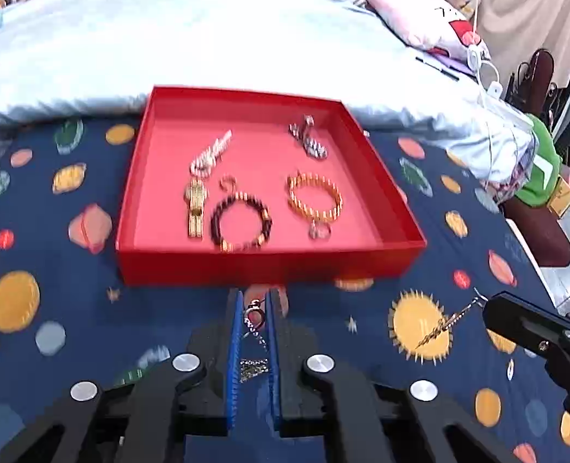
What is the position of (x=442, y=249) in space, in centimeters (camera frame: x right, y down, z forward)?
(17.4, 2.2, 34.1)

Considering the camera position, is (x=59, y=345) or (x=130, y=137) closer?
(x=59, y=345)

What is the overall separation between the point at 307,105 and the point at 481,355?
35.0cm

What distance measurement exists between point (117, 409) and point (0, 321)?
0.208m

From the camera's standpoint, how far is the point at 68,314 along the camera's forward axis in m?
0.203

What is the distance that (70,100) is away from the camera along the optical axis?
1.038ft

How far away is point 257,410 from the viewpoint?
0.655ft

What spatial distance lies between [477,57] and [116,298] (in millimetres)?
801

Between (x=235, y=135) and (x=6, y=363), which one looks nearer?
(x=6, y=363)

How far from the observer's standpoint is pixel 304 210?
0.319 meters

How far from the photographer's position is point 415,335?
26.2 cm

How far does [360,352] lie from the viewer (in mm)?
243

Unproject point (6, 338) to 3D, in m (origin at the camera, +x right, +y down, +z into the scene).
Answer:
(-0.199, 0.084, 0.172)

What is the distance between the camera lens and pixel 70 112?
1.063ft

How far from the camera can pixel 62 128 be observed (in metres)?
0.333

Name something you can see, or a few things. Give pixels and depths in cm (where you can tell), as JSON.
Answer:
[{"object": "gold watch", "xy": [194, 206], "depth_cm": 29.0}, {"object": "gold bracelet", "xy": [314, 198]}, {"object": "light blue quilt", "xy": [199, 32], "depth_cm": 51.7}, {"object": "thin silver chain", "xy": [255, 369]}, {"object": "gold chain", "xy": [444, 328]}, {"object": "dark bead bracelet", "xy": [241, 221]}]

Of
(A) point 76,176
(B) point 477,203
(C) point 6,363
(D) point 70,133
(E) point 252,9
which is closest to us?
(C) point 6,363

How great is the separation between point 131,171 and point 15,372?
183mm
